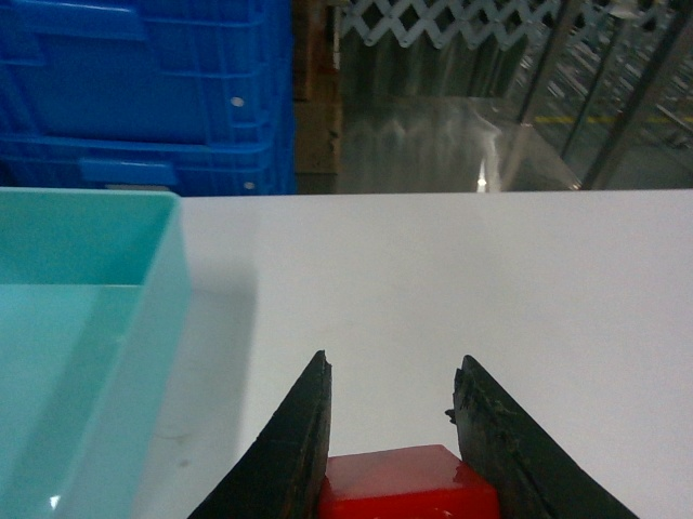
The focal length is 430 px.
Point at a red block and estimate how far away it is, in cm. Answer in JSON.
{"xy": [409, 484], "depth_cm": 7.6}
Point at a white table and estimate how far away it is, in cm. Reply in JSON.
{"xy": [454, 271], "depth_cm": 45.1}
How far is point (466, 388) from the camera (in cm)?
8.9
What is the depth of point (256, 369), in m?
0.353
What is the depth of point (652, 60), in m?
0.836
